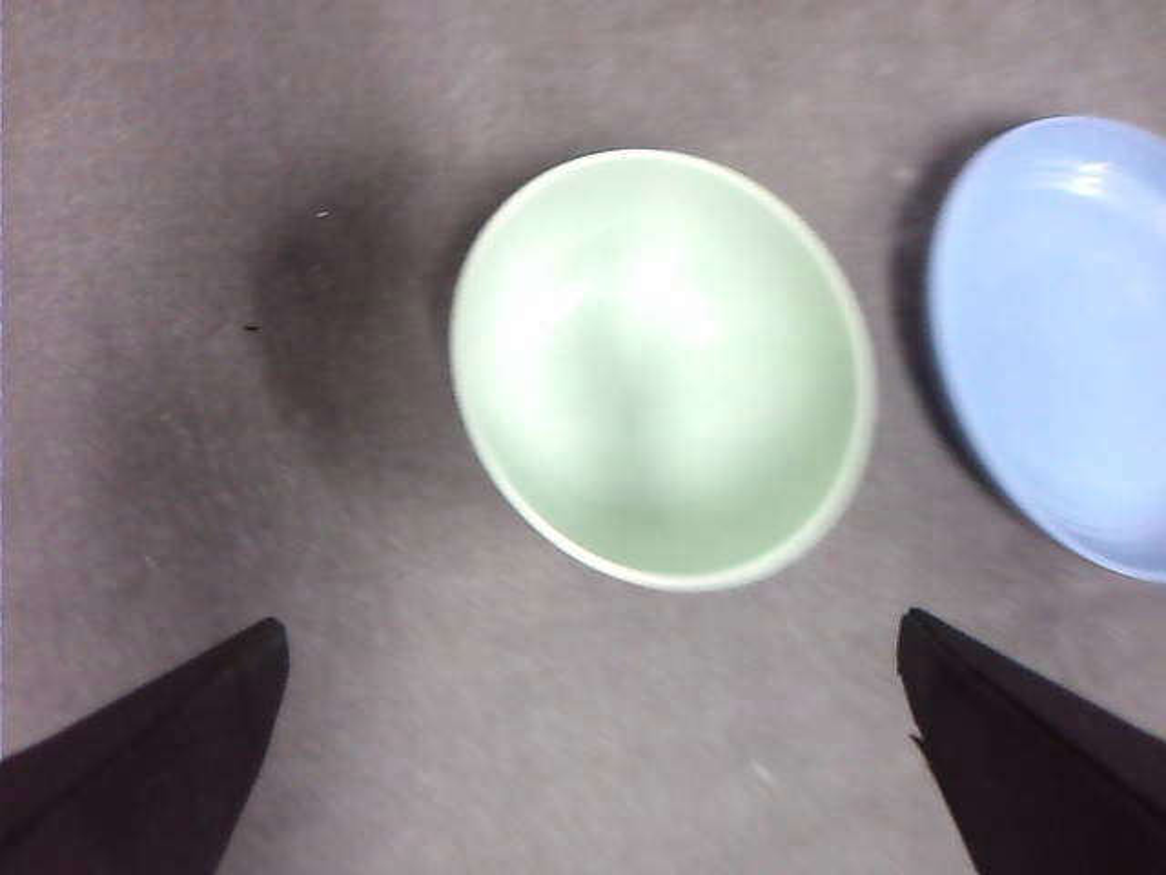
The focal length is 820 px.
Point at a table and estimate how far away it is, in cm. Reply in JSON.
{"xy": [221, 219], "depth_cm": 27.6}
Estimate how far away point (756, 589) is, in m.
0.31
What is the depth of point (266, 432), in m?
0.27
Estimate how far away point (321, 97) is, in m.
0.29
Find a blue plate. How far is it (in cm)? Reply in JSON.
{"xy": [1073, 329], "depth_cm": 36.2}
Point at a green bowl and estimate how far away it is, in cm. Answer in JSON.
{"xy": [660, 367], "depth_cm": 31.1}
